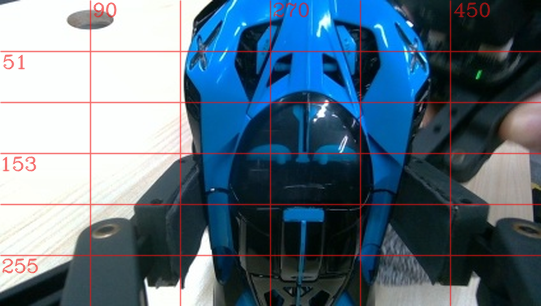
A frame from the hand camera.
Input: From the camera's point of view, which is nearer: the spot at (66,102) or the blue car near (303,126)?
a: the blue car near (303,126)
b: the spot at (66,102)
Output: a
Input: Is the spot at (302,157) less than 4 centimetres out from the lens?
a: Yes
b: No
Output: b
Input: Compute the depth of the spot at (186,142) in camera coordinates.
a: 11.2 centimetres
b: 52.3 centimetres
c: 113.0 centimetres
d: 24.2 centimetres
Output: d
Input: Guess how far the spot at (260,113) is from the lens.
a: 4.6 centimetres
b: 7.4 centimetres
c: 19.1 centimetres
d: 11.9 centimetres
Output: b
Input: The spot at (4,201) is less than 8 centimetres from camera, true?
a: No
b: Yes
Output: a
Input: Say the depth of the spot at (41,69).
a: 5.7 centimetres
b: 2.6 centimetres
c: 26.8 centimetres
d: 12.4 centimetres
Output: c
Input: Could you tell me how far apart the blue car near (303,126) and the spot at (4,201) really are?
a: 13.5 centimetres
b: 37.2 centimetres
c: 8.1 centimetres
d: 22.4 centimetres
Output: d
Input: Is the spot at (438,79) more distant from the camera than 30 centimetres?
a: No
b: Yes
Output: a
